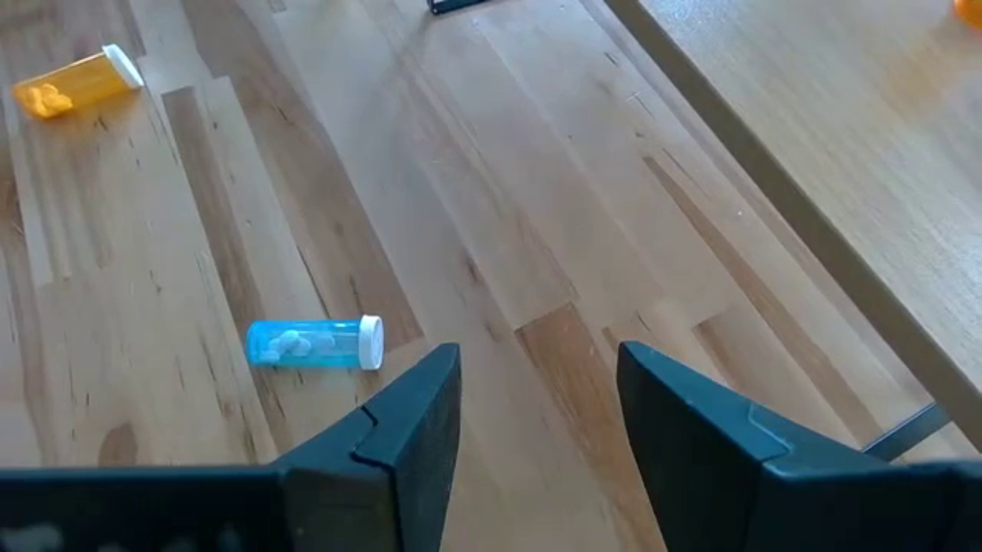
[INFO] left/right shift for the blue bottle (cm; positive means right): -11
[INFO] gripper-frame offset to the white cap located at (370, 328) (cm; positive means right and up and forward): -7, -5, 12
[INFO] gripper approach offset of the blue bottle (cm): 12
